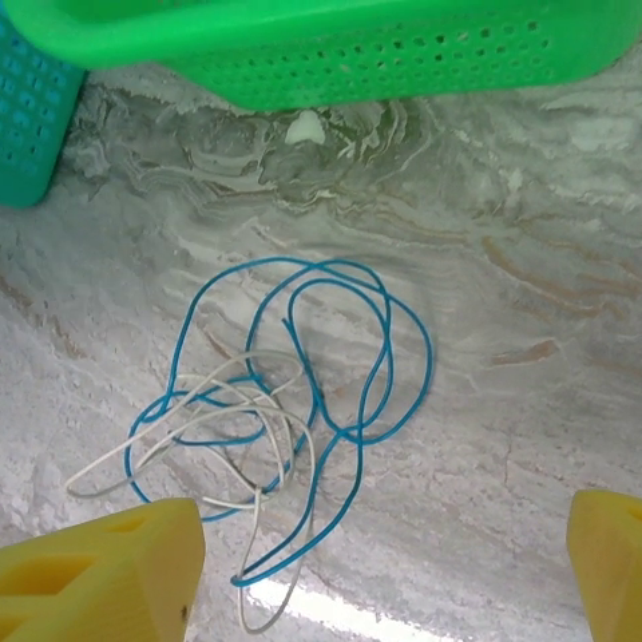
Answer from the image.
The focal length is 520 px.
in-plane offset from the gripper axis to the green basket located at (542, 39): right: 2.1 inches; up: 3.3 inches
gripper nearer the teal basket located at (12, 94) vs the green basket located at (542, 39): the green basket
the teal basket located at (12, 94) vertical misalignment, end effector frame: up: 2.5 inches
